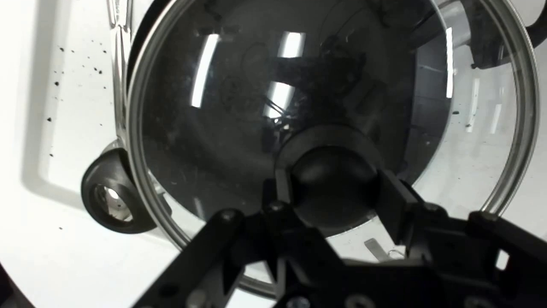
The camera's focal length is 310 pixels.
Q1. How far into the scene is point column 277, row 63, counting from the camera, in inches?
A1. 8.4 in

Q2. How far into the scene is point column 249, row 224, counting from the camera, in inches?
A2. 4.8 in

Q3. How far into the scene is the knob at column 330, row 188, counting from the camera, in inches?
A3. 6.4 in

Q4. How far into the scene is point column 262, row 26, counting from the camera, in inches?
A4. 8.2 in

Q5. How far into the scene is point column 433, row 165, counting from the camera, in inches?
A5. 14.9 in

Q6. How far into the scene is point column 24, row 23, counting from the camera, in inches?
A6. 13.1 in

